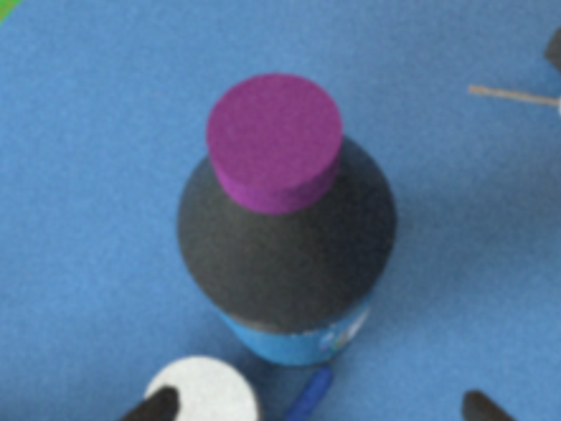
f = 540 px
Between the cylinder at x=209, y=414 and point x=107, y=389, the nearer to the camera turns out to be the cylinder at x=209, y=414.
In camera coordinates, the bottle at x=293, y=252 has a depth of 0.134 m.
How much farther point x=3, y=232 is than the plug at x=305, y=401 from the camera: 0.056 m.
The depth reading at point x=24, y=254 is 0.288 m.
